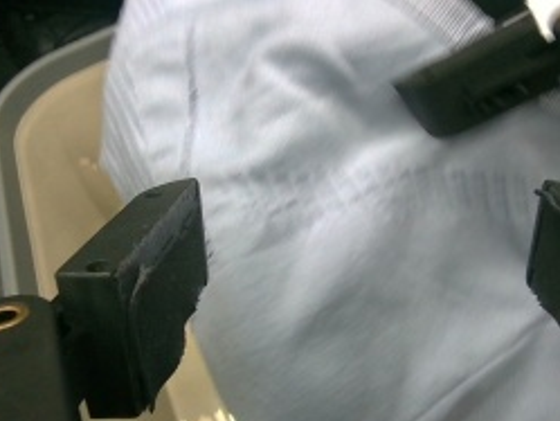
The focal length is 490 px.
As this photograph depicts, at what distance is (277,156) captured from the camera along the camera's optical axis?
146 millimetres

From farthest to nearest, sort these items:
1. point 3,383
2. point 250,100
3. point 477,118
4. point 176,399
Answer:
point 176,399 > point 250,100 > point 477,118 > point 3,383

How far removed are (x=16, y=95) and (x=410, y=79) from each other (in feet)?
0.606

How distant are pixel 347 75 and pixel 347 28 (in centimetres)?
1.4

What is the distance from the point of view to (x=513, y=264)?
0.473 ft

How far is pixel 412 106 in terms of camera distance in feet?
0.448

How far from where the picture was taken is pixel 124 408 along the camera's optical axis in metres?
0.069

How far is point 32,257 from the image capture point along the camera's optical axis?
177 millimetres

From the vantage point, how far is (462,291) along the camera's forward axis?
147 mm

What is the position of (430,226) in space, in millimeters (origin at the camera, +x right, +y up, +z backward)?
(46, -5, -146)

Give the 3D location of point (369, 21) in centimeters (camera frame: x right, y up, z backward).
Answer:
(2.7, 5.6, -14.5)

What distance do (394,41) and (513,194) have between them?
5.8cm

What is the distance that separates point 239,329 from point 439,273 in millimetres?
63

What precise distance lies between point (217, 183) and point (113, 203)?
15.2cm

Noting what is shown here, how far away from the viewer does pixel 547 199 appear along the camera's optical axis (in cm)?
9.7

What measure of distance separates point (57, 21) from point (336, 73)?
5.972 ft

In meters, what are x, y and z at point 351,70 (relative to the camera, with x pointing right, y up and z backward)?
(0.021, 0.041, -0.144)

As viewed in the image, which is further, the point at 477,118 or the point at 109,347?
the point at 477,118

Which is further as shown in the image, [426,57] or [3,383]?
[426,57]

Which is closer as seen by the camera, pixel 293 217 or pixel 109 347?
pixel 109 347

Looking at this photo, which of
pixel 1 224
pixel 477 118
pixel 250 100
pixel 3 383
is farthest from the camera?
pixel 1 224

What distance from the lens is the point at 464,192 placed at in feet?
0.475

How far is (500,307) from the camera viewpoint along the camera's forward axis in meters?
0.143
